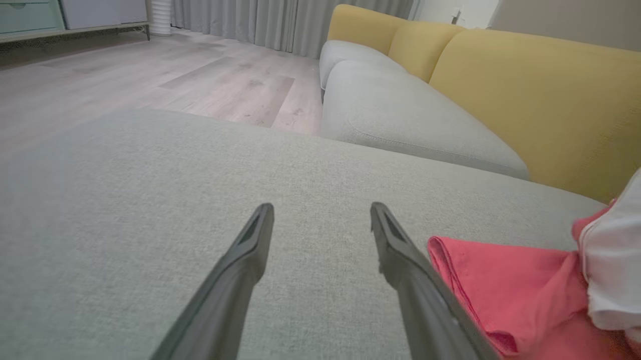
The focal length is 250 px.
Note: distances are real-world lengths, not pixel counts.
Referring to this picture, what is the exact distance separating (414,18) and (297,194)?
11.277ft

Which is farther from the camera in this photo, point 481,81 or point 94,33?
point 94,33

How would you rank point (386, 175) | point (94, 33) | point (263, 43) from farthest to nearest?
point (263, 43), point (94, 33), point (386, 175)

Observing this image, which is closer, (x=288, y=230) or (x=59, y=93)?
(x=288, y=230)

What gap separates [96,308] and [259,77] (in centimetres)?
211.5

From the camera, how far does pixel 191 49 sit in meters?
2.29

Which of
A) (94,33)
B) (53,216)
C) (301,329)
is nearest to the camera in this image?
(301,329)

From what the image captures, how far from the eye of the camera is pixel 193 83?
1562mm

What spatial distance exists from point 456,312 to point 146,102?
1532 mm

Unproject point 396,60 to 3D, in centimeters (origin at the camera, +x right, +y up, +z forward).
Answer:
(67.0, 114.4, 213.3)

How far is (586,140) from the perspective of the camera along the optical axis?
1.915 ft

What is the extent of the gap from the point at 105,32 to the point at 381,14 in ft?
8.49

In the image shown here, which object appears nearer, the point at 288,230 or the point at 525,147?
the point at 288,230

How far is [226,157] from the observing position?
30.3cm

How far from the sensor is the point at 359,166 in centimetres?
35.1

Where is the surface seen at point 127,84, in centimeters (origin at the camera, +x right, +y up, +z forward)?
(-108.7, 60.2, 134.1)

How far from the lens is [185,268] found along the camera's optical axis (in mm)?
181

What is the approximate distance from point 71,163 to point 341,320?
12.48 inches

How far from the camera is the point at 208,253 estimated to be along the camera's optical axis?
0.19 m

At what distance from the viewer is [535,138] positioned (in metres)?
0.72

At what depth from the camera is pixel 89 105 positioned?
1071mm

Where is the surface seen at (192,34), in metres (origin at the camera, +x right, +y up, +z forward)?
(-1.554, 1.910, 2.915)

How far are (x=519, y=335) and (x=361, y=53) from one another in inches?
77.82
